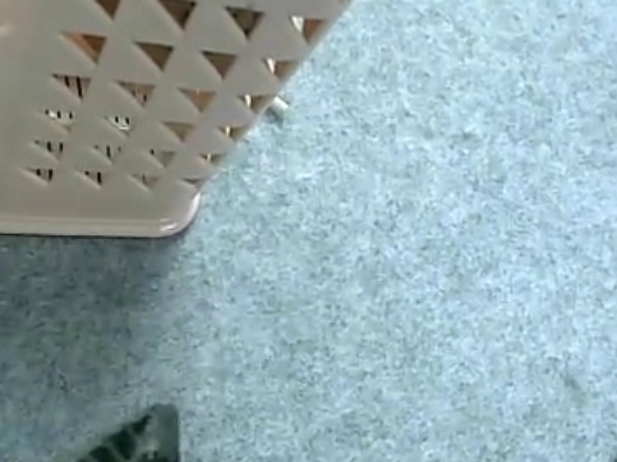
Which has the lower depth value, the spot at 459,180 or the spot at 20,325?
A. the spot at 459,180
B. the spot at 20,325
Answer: B
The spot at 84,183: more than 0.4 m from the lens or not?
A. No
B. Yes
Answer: A
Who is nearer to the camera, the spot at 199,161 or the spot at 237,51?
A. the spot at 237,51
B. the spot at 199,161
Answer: A
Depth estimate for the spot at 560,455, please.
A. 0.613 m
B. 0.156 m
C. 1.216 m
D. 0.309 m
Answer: D
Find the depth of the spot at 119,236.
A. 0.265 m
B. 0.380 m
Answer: A
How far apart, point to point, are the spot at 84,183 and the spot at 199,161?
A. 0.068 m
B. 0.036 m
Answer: B
